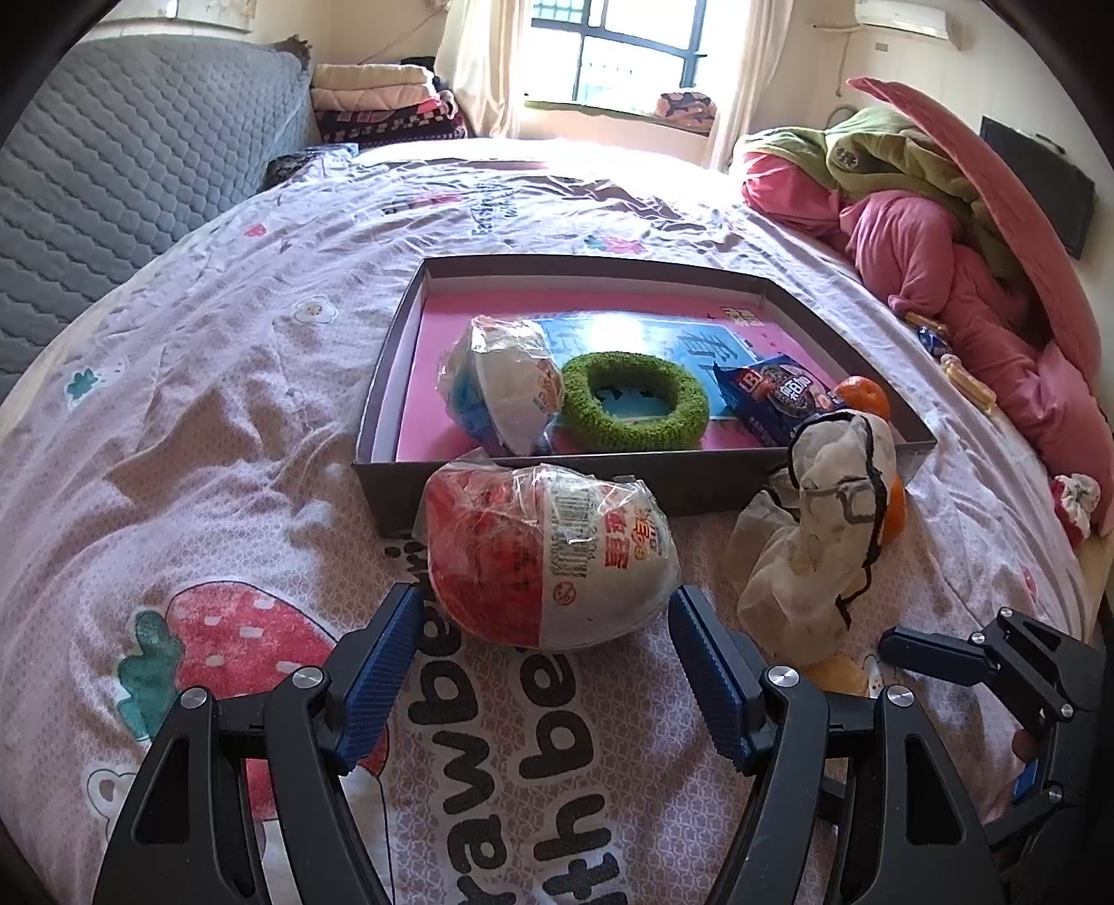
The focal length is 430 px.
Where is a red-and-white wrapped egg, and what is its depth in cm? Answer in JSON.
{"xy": [550, 553], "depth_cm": 10.2}
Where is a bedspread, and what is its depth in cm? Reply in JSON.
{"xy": [208, 418], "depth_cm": 17.8}
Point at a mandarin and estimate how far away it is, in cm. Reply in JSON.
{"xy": [863, 397], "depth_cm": 19.6}
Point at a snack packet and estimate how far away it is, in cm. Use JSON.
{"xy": [780, 397], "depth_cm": 19.1}
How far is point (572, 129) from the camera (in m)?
2.059
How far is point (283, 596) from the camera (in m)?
0.124
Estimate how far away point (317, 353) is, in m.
0.233
